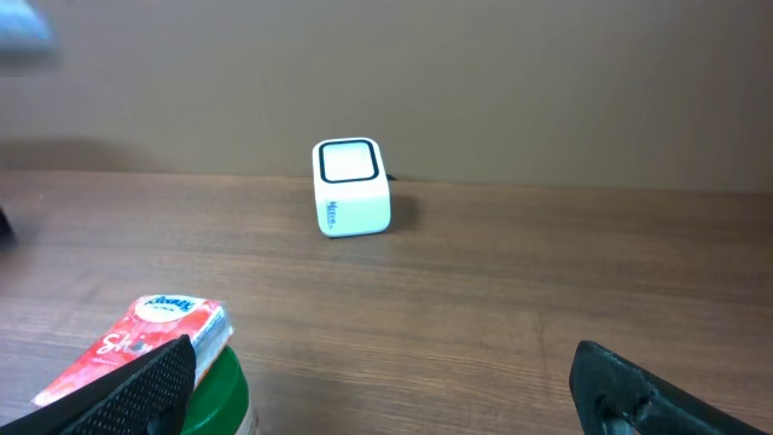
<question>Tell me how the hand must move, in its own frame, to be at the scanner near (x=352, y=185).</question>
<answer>40 millimeters to the left, then 91 millimeters down, then 374 millimeters forward.</answer>
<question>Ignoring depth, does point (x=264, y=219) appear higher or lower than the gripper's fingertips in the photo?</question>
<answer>Higher.</answer>
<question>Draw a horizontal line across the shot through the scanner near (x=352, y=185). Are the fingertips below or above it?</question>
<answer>Below.</answer>
